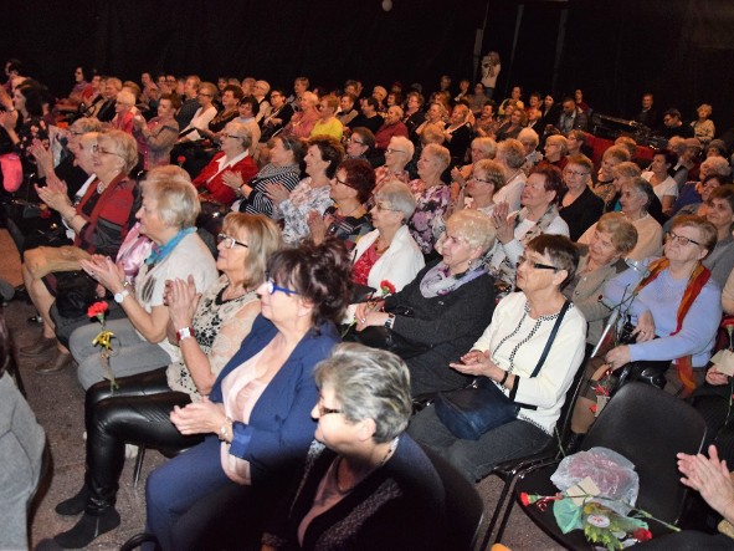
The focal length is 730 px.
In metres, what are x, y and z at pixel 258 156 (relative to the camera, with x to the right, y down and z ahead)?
(-1.08, -1.19, 7.33)

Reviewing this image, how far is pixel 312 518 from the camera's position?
6.73 ft

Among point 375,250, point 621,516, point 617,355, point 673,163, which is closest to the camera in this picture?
point 621,516

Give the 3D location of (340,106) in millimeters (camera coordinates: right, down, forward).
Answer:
(-404, -2613, 11354)

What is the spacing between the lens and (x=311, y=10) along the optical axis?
642 inches

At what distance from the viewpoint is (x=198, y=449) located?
2651 millimetres

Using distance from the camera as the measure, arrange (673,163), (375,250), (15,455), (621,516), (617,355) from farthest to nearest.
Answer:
(673,163)
(375,250)
(617,355)
(621,516)
(15,455)

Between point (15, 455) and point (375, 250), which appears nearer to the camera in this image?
point (15, 455)

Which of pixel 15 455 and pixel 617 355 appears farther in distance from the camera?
pixel 617 355

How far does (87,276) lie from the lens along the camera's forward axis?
4054mm

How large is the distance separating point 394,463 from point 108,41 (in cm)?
1393

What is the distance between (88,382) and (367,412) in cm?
184

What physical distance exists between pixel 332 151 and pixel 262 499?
3434 millimetres

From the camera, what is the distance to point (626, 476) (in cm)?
271

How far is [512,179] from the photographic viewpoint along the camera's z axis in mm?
6110

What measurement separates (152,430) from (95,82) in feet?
30.2

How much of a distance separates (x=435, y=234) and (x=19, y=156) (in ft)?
12.3

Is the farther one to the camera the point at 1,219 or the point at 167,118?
the point at 167,118

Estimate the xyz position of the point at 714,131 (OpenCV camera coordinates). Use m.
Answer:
(6.02, -2.50, 12.82)

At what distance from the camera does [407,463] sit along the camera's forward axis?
210 centimetres

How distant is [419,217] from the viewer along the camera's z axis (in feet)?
18.3

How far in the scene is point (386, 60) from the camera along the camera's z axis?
1778cm

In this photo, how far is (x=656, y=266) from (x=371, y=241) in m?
1.60
